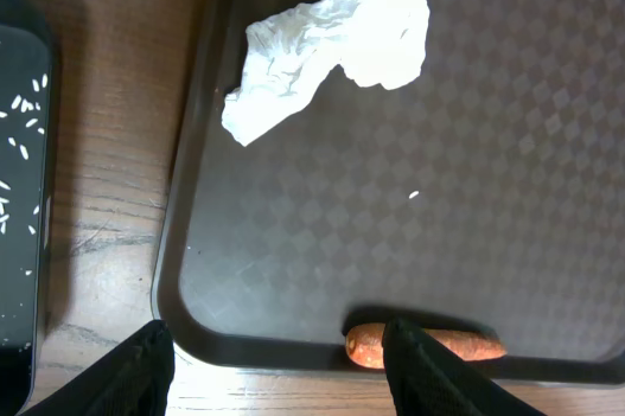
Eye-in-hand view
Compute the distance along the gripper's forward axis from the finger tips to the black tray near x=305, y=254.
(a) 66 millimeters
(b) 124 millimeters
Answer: (b) 124 millimeters
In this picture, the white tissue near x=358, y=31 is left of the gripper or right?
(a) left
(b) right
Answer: (b) right
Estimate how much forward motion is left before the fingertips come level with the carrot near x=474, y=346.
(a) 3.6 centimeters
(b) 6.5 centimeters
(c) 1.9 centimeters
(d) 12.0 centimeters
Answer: (d) 12.0 centimeters
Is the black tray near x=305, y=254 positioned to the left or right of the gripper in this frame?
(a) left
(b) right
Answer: (b) right
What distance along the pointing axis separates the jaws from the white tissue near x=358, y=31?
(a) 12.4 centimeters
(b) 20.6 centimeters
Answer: (a) 12.4 centimeters
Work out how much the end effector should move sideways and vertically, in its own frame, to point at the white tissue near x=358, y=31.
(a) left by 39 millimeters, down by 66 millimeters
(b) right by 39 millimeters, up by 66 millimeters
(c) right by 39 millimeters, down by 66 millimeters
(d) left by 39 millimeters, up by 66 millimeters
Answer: (b) right by 39 millimeters, up by 66 millimeters
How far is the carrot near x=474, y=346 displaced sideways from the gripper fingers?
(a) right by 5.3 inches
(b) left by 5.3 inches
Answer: (a) right by 5.3 inches
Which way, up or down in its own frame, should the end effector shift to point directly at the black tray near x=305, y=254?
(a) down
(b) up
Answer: (a) down
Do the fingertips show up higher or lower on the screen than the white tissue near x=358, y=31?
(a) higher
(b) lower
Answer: (b) lower
